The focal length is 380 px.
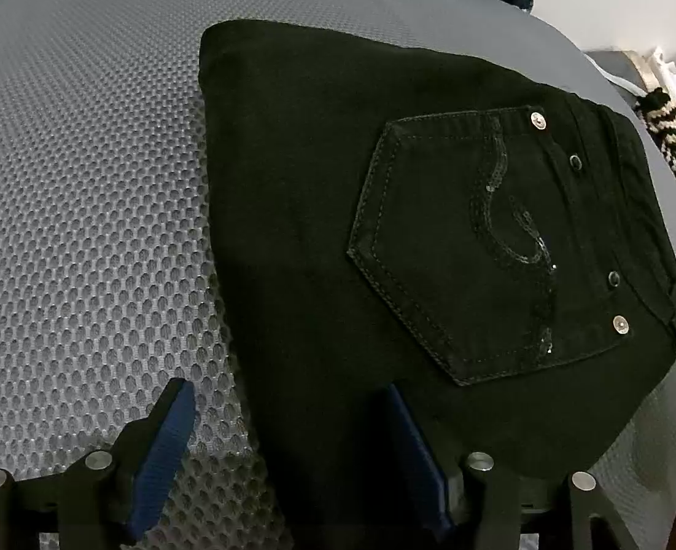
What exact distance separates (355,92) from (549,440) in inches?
6.45

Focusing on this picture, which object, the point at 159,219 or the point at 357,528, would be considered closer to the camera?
the point at 357,528

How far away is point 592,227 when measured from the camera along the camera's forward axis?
15.9 centimetres

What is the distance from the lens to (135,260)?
130mm

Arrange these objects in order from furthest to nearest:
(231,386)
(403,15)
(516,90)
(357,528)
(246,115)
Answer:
(403,15), (516,90), (246,115), (231,386), (357,528)

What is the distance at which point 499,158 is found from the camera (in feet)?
0.513

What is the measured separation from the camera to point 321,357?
0.118m

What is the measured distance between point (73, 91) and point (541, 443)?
28.7 centimetres

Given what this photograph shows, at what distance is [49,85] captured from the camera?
157 millimetres

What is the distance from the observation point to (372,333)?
124mm

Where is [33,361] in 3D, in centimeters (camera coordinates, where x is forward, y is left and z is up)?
(10.3, 11.0, -3.1)

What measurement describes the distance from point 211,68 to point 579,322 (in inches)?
8.09

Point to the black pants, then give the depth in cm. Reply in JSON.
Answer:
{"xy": [322, 214], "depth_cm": 13.4}

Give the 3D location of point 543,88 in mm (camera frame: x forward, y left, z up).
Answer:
(173, -119, 103)

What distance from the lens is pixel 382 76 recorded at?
15.5 centimetres

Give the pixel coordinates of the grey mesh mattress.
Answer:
(9,214)

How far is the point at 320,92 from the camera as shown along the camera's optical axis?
148mm

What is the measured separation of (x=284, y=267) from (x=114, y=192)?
0.086m

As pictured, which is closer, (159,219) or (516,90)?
(159,219)
